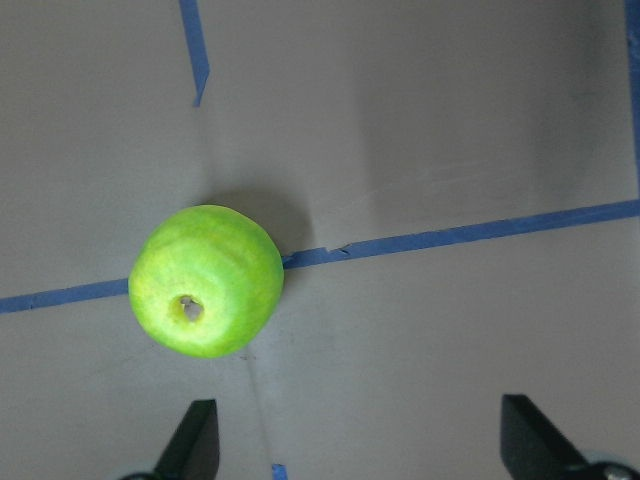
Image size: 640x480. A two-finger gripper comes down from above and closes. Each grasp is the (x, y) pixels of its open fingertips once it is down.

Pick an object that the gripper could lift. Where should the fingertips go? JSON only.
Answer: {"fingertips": [[152, 216], [270, 333]]}

